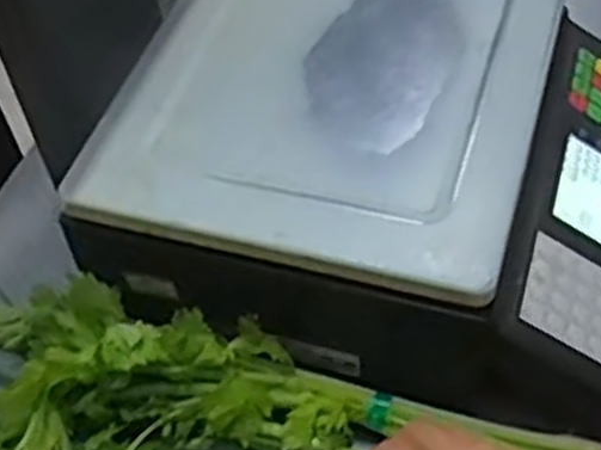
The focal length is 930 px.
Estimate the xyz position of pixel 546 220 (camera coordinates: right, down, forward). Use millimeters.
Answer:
(171, -3, 639)

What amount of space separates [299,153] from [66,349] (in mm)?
205

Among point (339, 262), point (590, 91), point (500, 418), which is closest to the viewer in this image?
point (339, 262)

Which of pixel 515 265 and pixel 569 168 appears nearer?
pixel 515 265

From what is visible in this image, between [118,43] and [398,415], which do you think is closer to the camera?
[398,415]

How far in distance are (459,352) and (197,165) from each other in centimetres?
21.6

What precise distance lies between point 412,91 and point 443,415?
0.231 m

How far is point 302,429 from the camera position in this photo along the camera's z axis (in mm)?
635

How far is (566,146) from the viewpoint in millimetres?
700

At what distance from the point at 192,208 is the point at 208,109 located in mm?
93

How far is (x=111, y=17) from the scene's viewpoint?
73.9cm

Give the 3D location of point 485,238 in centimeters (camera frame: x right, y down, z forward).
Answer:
(11.7, 0.8, 58.5)

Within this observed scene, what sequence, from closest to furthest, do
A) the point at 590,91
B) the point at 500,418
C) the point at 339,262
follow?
the point at 339,262 → the point at 500,418 → the point at 590,91

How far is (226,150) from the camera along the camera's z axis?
0.642 meters

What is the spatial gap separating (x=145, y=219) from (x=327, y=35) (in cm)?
21.5

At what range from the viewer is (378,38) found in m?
0.709

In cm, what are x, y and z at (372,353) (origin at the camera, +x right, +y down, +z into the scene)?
(5.1, 9.1, 65.4)

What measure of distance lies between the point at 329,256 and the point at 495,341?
12.0 centimetres

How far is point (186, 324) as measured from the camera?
675 mm

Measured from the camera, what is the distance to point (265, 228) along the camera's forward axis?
1.957ft

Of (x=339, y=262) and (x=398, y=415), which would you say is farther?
(x=398, y=415)

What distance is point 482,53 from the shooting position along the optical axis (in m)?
0.684

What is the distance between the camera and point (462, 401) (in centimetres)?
64.5
